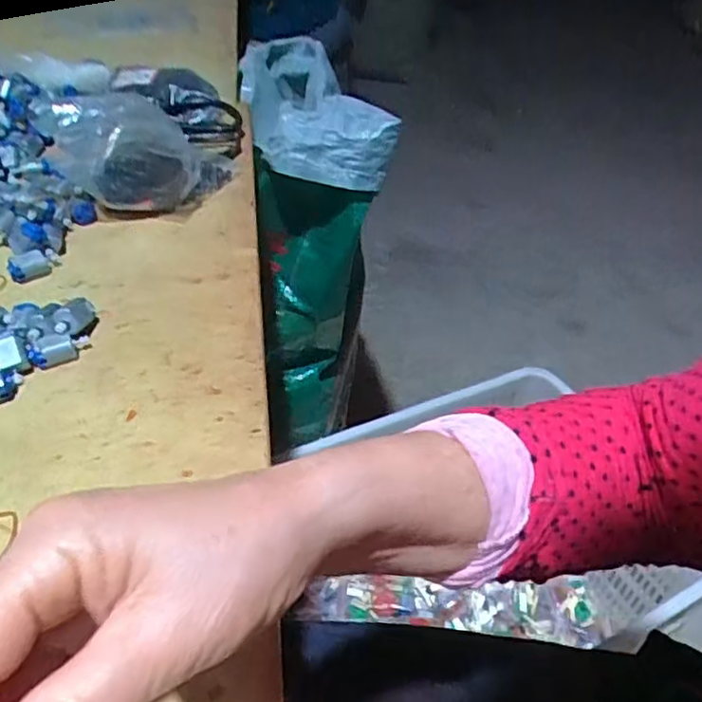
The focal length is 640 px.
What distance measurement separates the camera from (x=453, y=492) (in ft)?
0.85

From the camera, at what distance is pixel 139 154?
1.735ft

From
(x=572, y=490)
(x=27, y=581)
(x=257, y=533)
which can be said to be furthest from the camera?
(x=572, y=490)

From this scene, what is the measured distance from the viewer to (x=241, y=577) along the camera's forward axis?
0.19 metres

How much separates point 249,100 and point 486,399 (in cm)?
58.4

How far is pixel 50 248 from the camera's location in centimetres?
50.3

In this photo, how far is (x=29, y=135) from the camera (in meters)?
0.65

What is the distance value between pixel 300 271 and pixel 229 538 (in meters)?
0.63

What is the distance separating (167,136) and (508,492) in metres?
0.41

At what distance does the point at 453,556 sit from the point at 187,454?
0.554 ft

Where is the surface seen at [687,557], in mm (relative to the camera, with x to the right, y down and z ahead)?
(172, 106, 327)

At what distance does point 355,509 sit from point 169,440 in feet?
0.62

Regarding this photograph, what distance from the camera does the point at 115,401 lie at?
1.309 ft

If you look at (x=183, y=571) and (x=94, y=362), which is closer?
(x=183, y=571)

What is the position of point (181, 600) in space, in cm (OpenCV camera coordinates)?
(-4.8, 7.1, 18.1)

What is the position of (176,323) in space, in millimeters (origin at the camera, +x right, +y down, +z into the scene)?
(-123, -20, 453)

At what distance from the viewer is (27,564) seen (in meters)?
0.17

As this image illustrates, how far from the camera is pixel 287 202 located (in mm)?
734

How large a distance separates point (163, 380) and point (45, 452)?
0.268 feet

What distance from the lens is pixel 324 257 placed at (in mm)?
793

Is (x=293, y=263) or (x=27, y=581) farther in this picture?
(x=293, y=263)

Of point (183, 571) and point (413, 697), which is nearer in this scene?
point (183, 571)

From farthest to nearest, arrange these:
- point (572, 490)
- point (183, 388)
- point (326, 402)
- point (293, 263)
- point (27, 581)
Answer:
point (326, 402), point (293, 263), point (183, 388), point (572, 490), point (27, 581)
